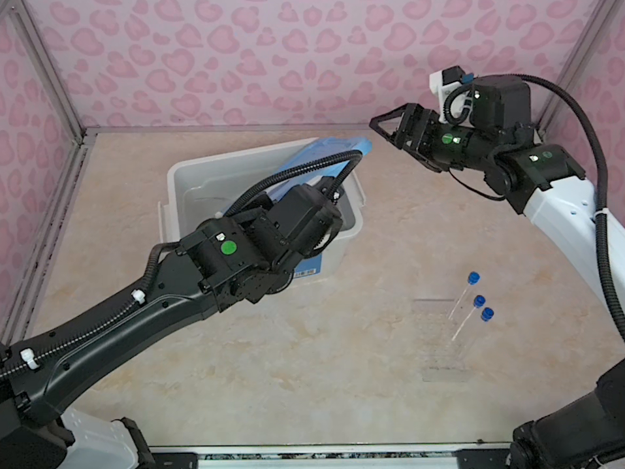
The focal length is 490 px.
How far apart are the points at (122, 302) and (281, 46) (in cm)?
76.9
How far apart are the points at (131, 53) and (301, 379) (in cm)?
77.1
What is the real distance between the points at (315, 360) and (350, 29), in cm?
67.6
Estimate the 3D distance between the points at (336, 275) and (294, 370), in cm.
20.0
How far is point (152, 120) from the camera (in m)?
1.245
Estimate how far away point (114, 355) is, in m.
0.437
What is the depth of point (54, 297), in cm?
95.5
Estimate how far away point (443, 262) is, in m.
0.995
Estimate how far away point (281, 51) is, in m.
1.101
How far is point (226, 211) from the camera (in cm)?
55.4
